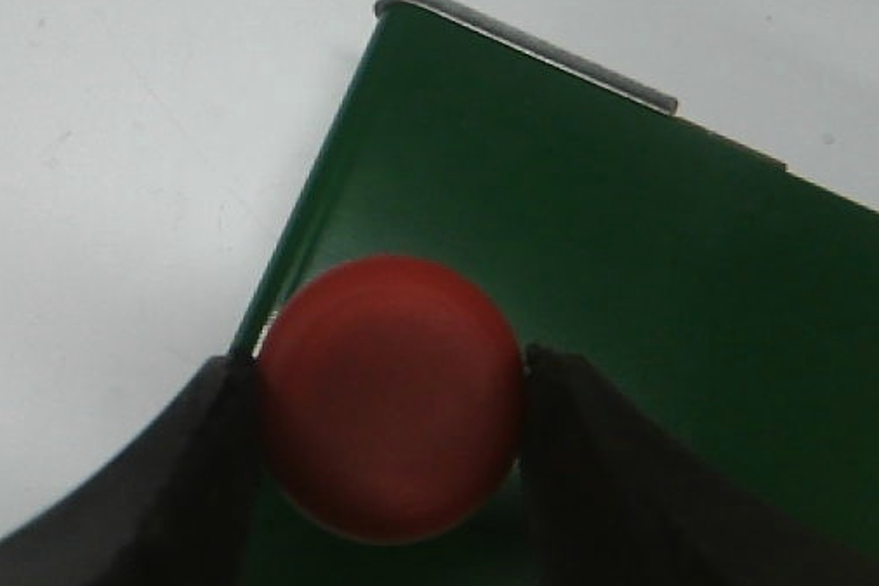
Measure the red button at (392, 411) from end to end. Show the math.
Actual size ≈ 4.0 cm
Edge pixels: (385, 256), (398, 540)
Size in pixels = √((398 − 385)² + (540 − 256)²) = 284 px
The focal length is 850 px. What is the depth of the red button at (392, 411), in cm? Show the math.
Distance from the camera = focal length × actual size ÷ size in pixels = 850 × 4.0 ÷ 284 = 12.0 cm
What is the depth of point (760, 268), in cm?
21.6
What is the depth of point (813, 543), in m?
0.074
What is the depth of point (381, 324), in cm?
12.1
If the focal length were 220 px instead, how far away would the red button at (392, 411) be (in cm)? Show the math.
Distance from the camera = focal length × actual size ÷ size in pixels = 220 × 4.0 ÷ 284 = 3.1 cm
